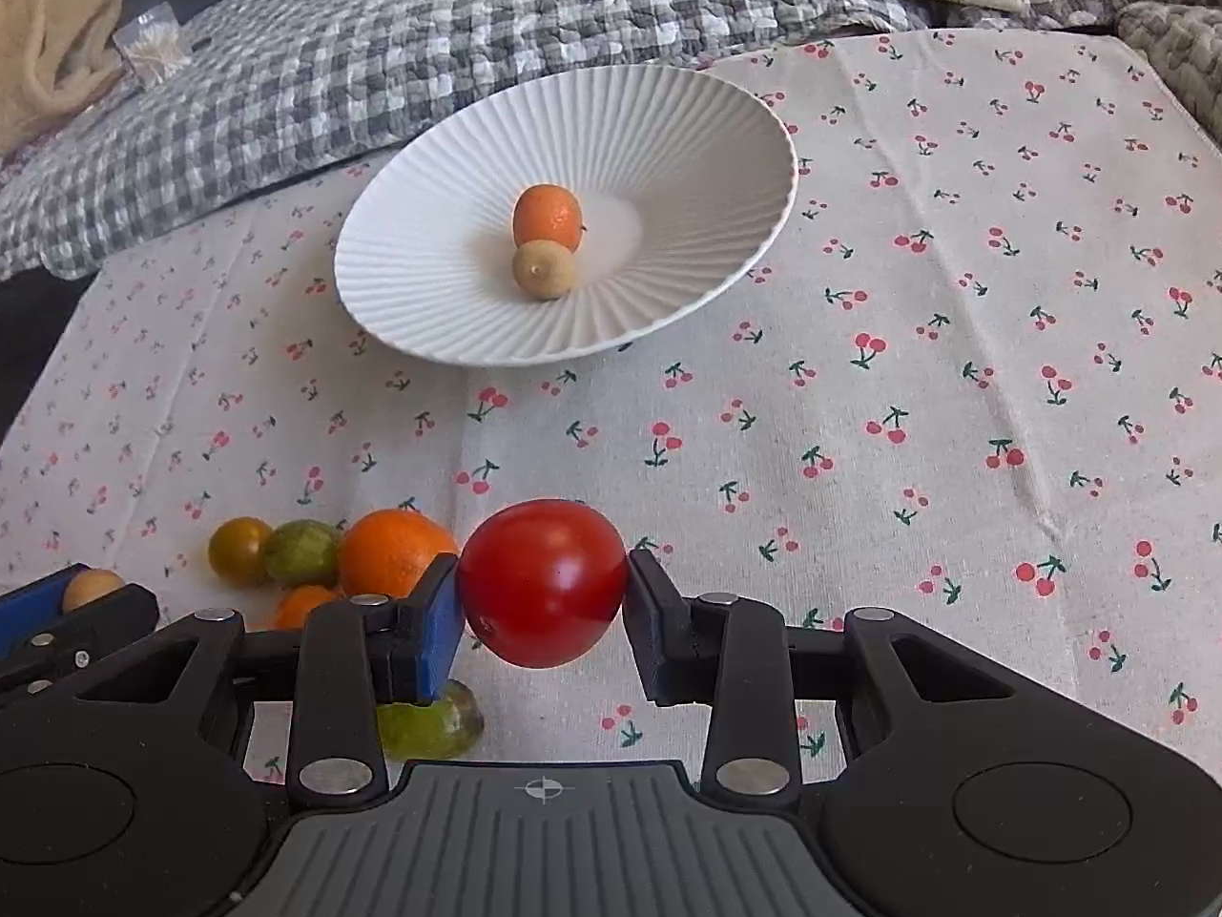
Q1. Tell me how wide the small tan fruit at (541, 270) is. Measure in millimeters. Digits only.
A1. 27

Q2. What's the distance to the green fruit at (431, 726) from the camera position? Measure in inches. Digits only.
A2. 7.8

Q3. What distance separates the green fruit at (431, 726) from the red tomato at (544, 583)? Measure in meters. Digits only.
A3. 0.107

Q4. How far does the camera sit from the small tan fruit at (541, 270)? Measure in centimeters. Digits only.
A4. 29.4

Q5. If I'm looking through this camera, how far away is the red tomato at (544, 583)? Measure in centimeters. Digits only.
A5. 12.2

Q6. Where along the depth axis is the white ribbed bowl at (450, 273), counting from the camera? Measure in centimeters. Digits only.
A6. 32.9

